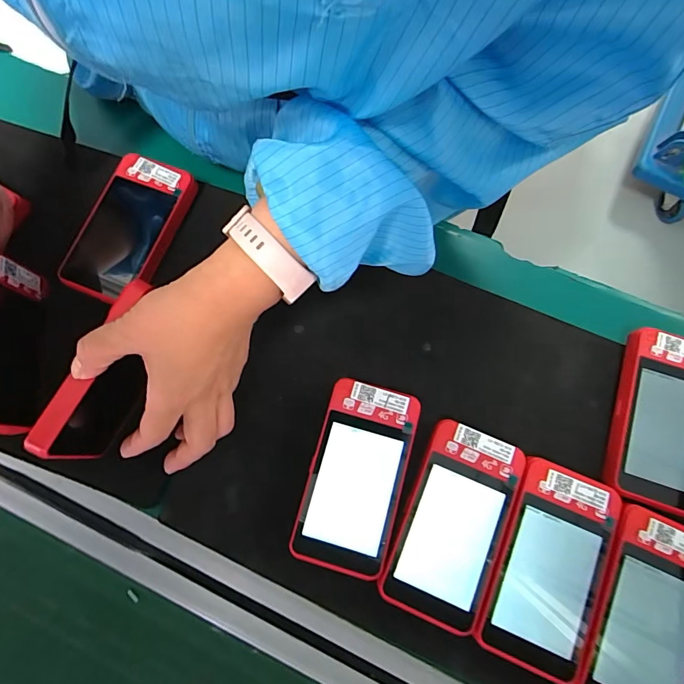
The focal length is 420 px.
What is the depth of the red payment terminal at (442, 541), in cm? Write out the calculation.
Opposite edges: (490, 435), (421, 619)
Actual size: about 12.8 cm
Size in the image = sqrt((490 - 421)^2 + (619 - 435)^2) = 197 px
Distance from the camera = focal length * actual size / size in the image = 420 * 12.8 / 197 = 27.3 cm
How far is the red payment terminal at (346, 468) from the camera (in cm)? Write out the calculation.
Opposite edges: (382, 387), (331, 570)
Actual size: about 12.9 cm
Size in the image = sqrt((382 - 331)^2 + (570 - 387)^2) = 190 px
Distance from the camera = focal length * actual size / size in the image = 420 * 12.9 / 190 = 28.5 cm
